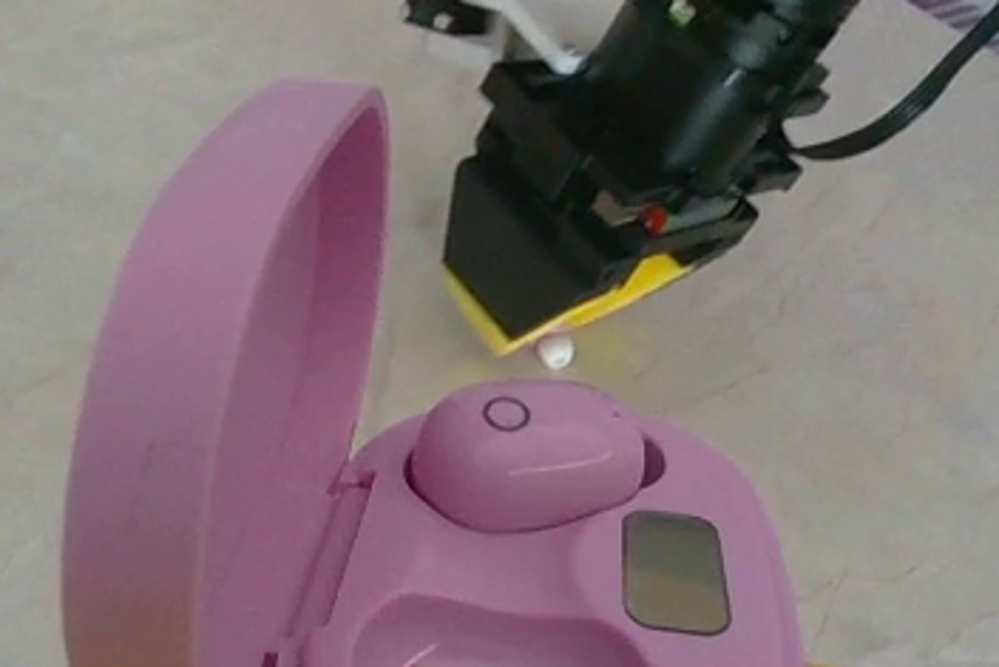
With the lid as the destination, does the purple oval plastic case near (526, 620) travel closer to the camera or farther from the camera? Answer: Closer.
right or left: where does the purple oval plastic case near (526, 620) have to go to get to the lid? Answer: Left.
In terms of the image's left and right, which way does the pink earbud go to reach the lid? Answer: Left.
